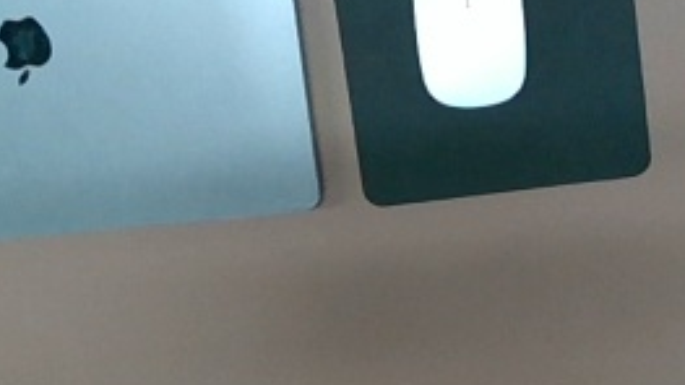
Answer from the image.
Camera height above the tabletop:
56.0 cm
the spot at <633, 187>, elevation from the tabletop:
0.0 cm
